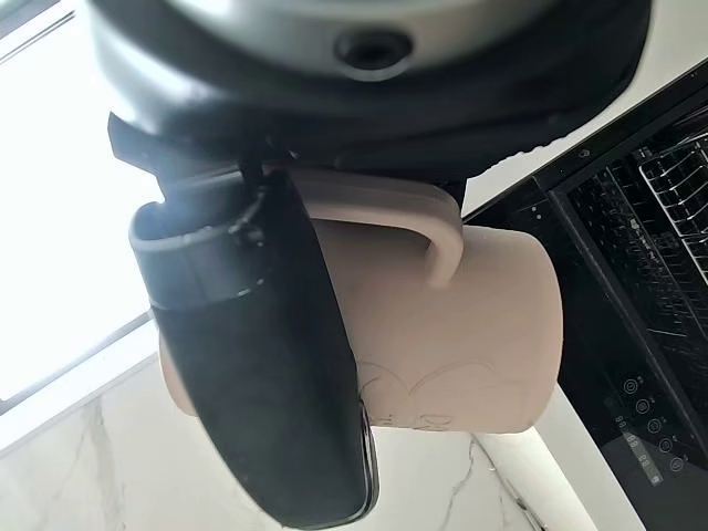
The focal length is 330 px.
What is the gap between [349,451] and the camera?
0.239 feet

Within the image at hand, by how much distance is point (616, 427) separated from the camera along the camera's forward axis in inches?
12.56

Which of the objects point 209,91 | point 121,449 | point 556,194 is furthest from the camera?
point 121,449

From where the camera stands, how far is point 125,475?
2.274 ft

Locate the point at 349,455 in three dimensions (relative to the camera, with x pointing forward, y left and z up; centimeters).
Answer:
(7.3, 0.1, -3.9)

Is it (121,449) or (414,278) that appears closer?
(414,278)

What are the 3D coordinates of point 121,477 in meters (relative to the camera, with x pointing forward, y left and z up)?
(0.693, 0.493, -0.424)

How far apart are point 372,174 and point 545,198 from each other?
0.972ft

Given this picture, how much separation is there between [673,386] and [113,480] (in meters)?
0.959

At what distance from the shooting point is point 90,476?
69.4cm

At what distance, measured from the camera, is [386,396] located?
0.302 feet

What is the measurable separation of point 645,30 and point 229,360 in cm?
10.1

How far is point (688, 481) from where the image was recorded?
1.054 feet

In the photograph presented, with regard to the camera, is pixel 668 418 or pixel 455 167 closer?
pixel 455 167

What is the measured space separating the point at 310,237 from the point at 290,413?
3.5 centimetres

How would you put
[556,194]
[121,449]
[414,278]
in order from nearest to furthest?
1. [414,278]
2. [556,194]
3. [121,449]

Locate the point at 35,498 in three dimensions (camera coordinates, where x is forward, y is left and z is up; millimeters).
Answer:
(697, 694, -484)

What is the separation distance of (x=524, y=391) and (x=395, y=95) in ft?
0.291

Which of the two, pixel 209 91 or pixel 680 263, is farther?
pixel 680 263

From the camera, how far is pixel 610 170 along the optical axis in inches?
12.12

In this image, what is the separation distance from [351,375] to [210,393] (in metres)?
0.029

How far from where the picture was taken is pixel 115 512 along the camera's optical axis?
0.693 meters

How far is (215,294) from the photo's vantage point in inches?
2.24
